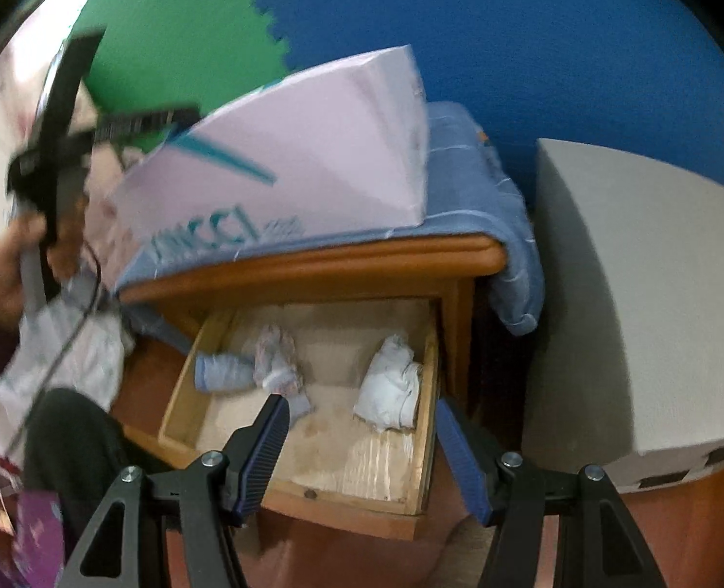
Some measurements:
Prompt: Say how far point (211,480) is from point (458,514). Use centimetres. Just the number.
Response: 55.3

Prompt: Distance of the box at (294,178) relative to the open wooden drawer at (187,373) (centimetres)? Just the number.
Response: 36.2

Prompt: Where along the depth axis is the white rolled underwear at (391,387), counting from the camera (centimetres)? Just the number.
Response: 31.6

Prompt: Work out how far the blue-grey roll at (221,370) is from the camera's viewpoint. Use centimetres. Just the number.
Response: 39.6

Prompt: What's the camera's distance to the box at (294,178) (centimetres)? Just the number.
Response: 17.9

Prompt: What's the depth of the blue cloth at (488,203) in this frame (centimetres)? Just the number.
Response: 19.9

